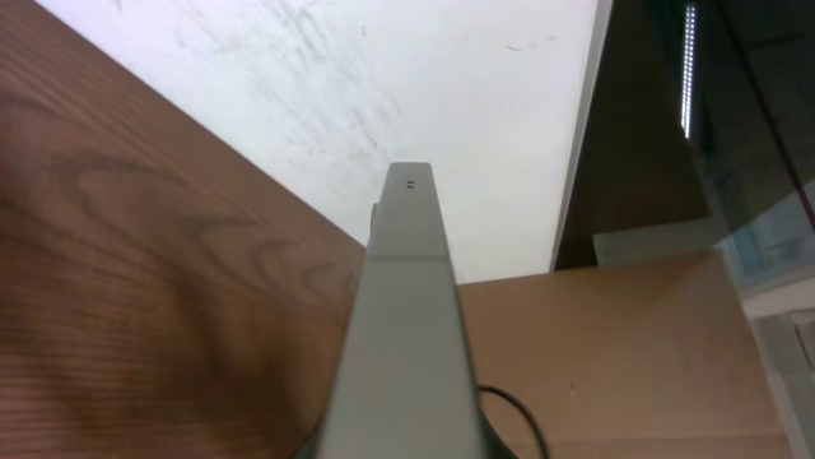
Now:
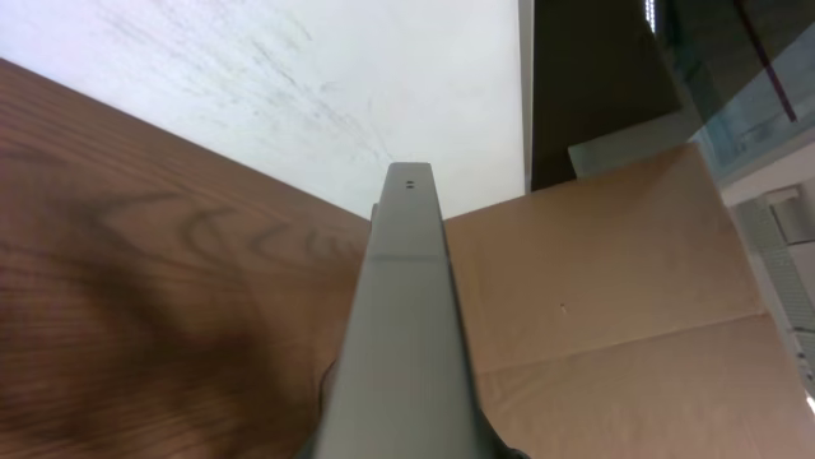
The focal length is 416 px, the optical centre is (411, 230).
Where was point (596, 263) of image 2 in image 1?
[611, 351]
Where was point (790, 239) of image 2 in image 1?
[813, 363]
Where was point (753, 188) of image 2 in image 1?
[777, 304]
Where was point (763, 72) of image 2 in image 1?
[795, 193]
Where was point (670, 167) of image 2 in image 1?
[693, 270]
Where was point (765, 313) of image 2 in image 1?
[782, 435]
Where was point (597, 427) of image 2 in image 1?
out of view
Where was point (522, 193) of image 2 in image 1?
[546, 270]
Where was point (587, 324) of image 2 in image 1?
[595, 412]
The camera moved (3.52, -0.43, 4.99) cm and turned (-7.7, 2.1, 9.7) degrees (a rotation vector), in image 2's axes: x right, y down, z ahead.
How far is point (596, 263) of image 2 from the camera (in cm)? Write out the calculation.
Same point in image 1: (611, 351)
Lens distortion: small
Corrected for the turn = (611, 351) rotated by (7.7, -2.1, -9.7) degrees = (600, 259)
Parallax in x = 600 - 596 = 4 px, too small to triangulate
Estimated depth ≈ 102.4 cm
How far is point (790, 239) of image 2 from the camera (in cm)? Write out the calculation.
Same point in image 1: (813, 363)
Lens distortion: small
Corrected for the turn = (813, 363) rotated by (7.7, -2.1, -9.7) degrees = (787, 237)
Parallax in x = 787 - 790 = -3 px, too small to triangulate
Estimated depth ≈ 293.0 cm
